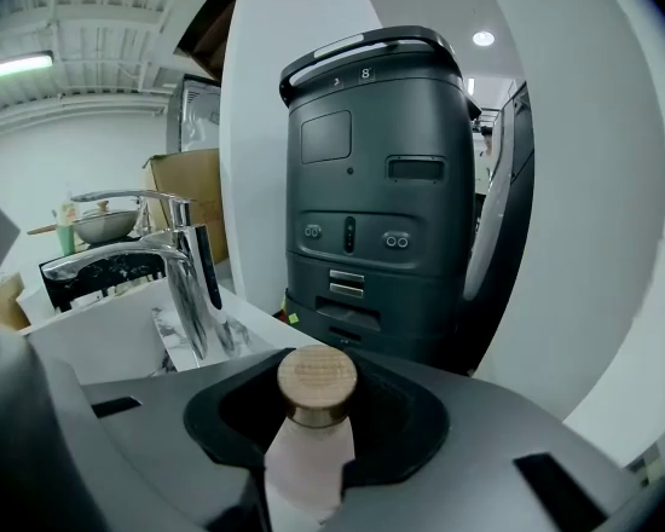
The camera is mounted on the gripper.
[request] How far would I have to move to get from pixel <340, 152> to pixel <198, 376> in a straight line?
Options: 18.9 inches | 9.9 inches
[reply] 18.9 inches
[request] nearer the camera? pixel <403, 333> or pixel <291, 402>
Options: pixel <291, 402> | pixel <403, 333>
[reply] pixel <291, 402>
[request] Work out how far pixel <432, 110> is from the camera's viewpoint.
Options: 5.3 inches | 55.3 inches | 25.3 inches | 11.6 inches
[reply] 11.6 inches
